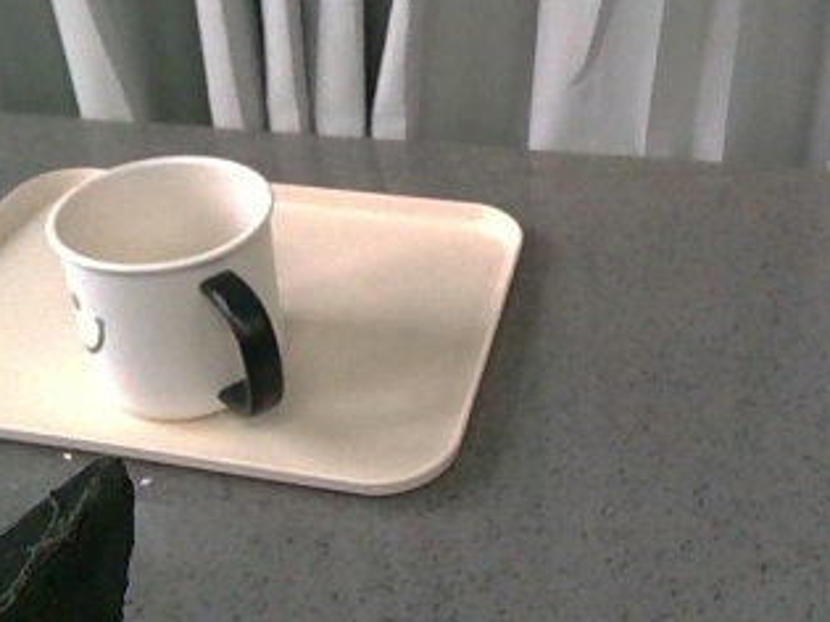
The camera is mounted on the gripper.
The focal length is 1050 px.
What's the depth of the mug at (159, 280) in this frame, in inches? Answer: 16 inches
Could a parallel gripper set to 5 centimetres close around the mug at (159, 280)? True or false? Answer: false
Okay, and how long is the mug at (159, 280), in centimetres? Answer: 12 centimetres
